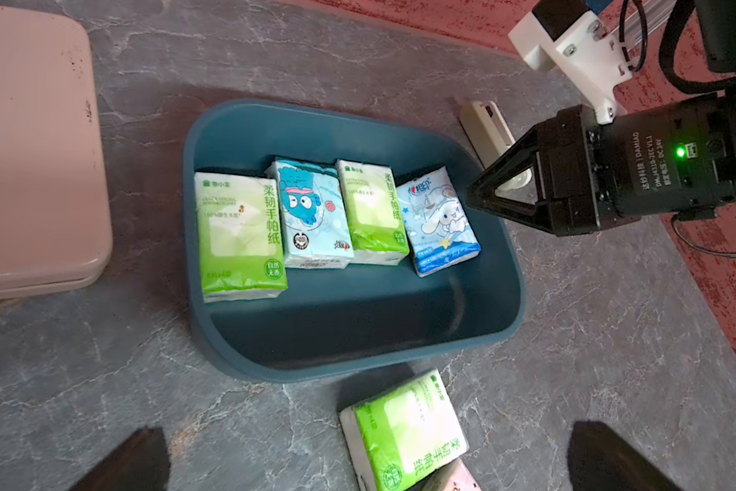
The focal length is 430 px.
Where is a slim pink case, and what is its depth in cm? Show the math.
Location: (19, 143)
Endpoints: (23, 9), (23, 296)
Size in the image = 296 - 9 = 287 px
Physical size ≈ 16.4 cm
Distance = focal length × physical size / size in the image = 430 × 16.4 / 287 = 24.6 cm
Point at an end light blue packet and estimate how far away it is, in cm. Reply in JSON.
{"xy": [436, 221], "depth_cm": 35.2}
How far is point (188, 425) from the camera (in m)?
0.233
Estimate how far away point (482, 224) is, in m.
0.359
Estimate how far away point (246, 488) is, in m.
0.234
